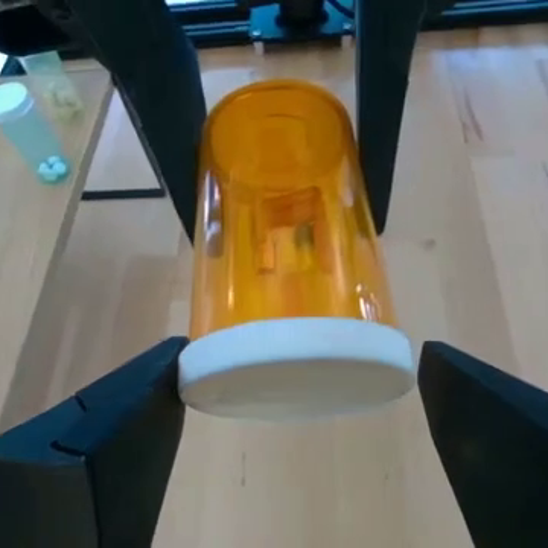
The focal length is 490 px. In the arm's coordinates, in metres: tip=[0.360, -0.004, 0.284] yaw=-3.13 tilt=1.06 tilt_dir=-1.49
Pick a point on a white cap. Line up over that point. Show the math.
White cap: pixel (296, 366)
Going straight down, the gripper lands at: (308, 365)
Offset right in the image: about -0.002 m
Offset up in the image: about -0.014 m
Image right, in the arm's axes = (cos(yaw), sin(yaw)) = (cos(-3.13), sin(-3.13)) = (-1.000, -0.012)
Image up, in the arm's axes = (-sin(yaw), cos(yaw)) = (0.012, -1.000)
Move = offset right * image right + offset up * image up = -0.002 * (-1.000, -0.012) + (-0.014) * (0.012, -1.000) = (0.002, 0.014) m
Target = tip + move = (0.360, -0.004) + (0.002, 0.014) = (0.362, 0.010) m
Length of the move = sqrt(0.002^2 + 0.014^2) = 0.014 m
Lined up to begin with (within 0.02 m)? 0.014 < 0.02, so yes
